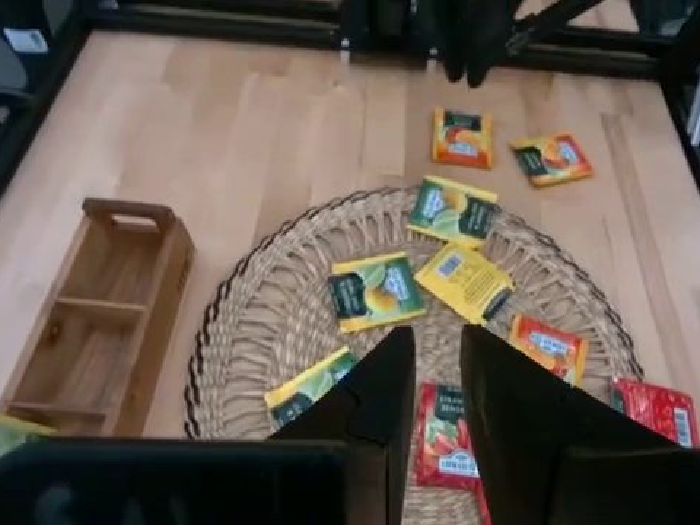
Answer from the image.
Question: distance from point (635, 381) to point (395, 172) in centimeters? No need to be exact.
Answer: 30 centimetres.

Question: Next, the distance between point (56, 111) and point (428, 148). [centimeters] No need to be exact.
Answer: 40 centimetres.

Question: By how much does the camera's distance to point (56, 111) exceed its distance to point (635, 381) in centimeters? No need to be exact.
Answer: 14 centimetres.

Question: Is the separation between point (463, 134) and the camera under 24 centimetres?
Answer: No.

